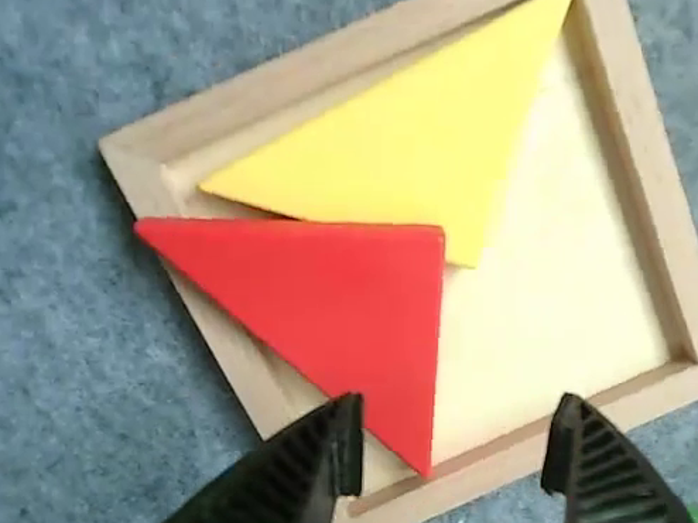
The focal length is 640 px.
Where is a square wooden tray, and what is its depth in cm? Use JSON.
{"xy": [654, 151], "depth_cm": 15.4}
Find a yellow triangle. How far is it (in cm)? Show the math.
Pixel: (407, 151)
Opposite edges: (383, 77), (482, 251)
Apparent span = √((482 - 383)² + (251 - 77)²) = 200 px
True span ≈ 4.7 cm
Distance = focal length · true span / apparent span = 640 · 4.7 / 200 = 15.0 cm
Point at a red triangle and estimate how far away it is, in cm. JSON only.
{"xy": [338, 308], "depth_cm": 15.0}
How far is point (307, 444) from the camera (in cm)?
11.0
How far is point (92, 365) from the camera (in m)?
0.164
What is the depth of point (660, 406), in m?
0.171
